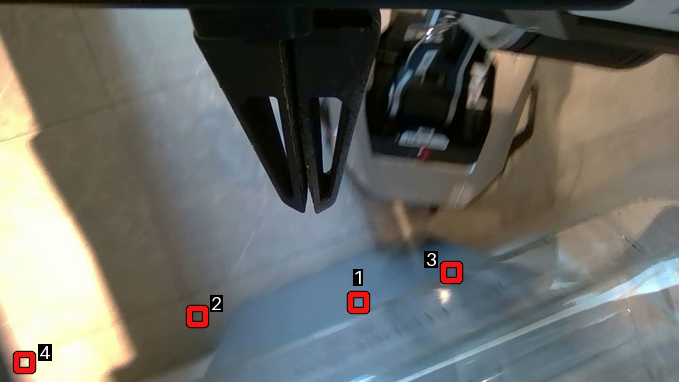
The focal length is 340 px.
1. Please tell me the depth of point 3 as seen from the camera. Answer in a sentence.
Point 3 sits about 694 mm away.
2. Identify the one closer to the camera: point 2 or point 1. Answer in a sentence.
Point 1 is closest.
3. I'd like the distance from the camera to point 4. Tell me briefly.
Looks like 1000 mm.
